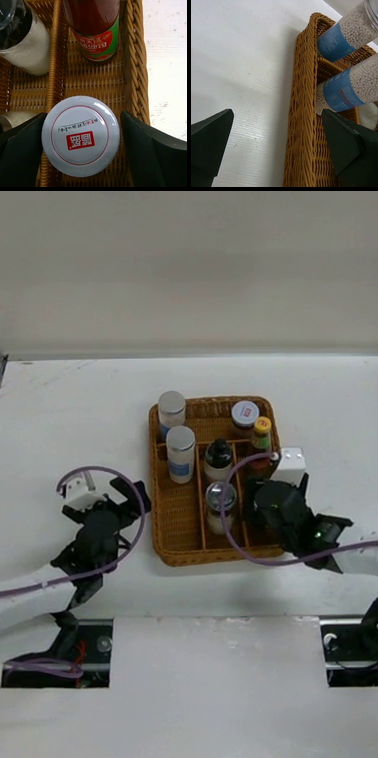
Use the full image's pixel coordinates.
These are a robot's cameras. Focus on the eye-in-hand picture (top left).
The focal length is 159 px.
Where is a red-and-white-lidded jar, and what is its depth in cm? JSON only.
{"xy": [80, 135], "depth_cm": 11.2}
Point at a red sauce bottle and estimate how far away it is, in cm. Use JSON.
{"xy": [95, 29], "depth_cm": 14.7}
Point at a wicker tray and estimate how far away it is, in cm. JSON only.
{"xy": [137, 77], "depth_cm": 17.1}
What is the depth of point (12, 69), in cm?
23.9
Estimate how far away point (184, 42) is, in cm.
23.1
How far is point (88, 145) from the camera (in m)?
0.111
